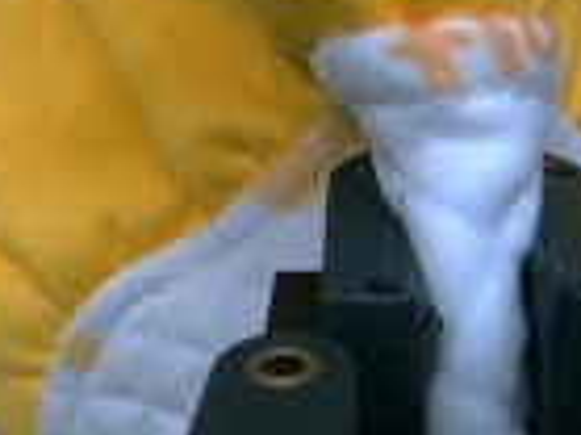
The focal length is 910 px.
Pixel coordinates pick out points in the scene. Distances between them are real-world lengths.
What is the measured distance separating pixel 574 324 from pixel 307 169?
41 mm

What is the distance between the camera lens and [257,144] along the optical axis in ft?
0.38

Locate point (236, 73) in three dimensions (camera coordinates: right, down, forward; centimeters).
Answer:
(-0.7, -1.8, 11.4)

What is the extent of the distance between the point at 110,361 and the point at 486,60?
78 millimetres

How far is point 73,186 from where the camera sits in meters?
0.14

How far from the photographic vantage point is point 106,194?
135mm

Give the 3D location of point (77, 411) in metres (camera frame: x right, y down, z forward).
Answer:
(-0.031, 0.029, 0.140)

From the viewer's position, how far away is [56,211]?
137mm

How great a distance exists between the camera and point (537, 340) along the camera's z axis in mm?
82

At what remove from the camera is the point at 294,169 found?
10.7 cm

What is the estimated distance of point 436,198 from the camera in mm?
82

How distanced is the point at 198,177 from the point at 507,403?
0.181 feet

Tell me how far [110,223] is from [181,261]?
1.6cm

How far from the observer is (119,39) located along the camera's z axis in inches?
4.84

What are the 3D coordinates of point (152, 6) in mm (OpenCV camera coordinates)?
(-18, -28, 118)

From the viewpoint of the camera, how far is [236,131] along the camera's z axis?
0.12m
